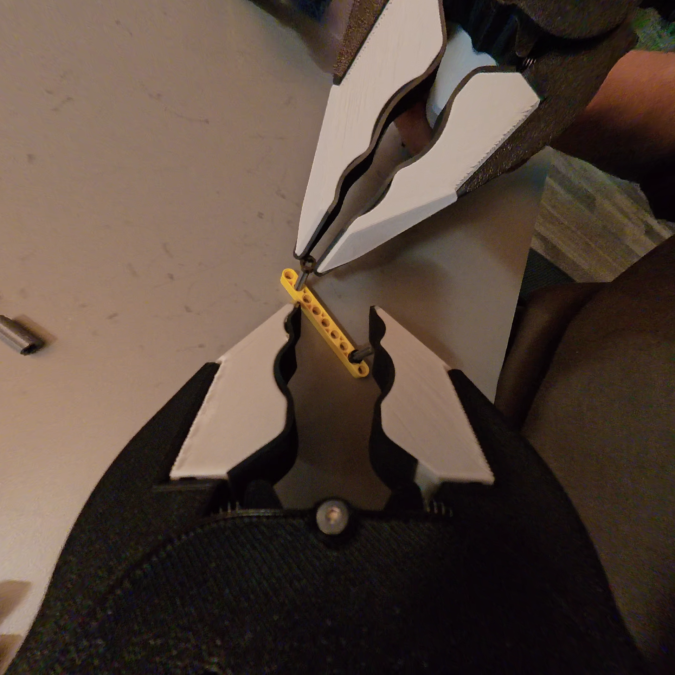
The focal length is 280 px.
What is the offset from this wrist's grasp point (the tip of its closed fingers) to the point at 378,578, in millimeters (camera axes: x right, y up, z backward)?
(6, -52, 108)

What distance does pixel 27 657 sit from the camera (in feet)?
0.13

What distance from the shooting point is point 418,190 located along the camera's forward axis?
0.11 meters

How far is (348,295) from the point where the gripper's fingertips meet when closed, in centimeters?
2.2

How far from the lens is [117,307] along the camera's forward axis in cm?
12.6

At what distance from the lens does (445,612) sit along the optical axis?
4.1cm

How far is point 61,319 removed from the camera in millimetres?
118

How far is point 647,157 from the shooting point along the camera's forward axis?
0.23 meters

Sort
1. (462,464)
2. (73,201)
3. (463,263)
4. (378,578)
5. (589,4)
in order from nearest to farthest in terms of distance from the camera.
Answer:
(378,578) → (462,464) → (589,4) → (73,201) → (463,263)

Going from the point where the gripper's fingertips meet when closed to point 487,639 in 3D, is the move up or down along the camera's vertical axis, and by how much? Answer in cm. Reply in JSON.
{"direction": "down", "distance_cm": 5.6}

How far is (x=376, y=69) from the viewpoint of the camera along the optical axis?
0.341 feet

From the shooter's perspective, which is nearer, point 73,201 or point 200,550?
point 200,550

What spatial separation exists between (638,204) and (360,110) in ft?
9.62

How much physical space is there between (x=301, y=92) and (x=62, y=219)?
6.70 inches

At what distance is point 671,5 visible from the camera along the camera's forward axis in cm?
13.0

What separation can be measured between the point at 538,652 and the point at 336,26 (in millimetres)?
355

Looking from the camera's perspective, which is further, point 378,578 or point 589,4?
point 589,4

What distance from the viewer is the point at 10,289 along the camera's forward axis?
0.12 m

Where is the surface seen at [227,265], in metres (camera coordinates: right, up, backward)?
(-0.058, 0.038, -0.149)

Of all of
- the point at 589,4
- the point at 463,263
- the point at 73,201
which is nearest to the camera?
the point at 589,4

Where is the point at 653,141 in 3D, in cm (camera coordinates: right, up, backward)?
(25.2, 15.6, -22.5)

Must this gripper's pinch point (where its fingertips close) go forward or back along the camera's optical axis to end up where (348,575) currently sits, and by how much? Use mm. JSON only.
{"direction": "back", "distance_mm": 108}

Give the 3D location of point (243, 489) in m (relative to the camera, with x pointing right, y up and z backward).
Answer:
(-0.021, -0.035, -0.064)

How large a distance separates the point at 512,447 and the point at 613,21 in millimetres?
140

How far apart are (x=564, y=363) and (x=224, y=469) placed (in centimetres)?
19.0

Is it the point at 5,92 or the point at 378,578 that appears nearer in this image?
the point at 378,578

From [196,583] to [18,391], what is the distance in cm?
12.0
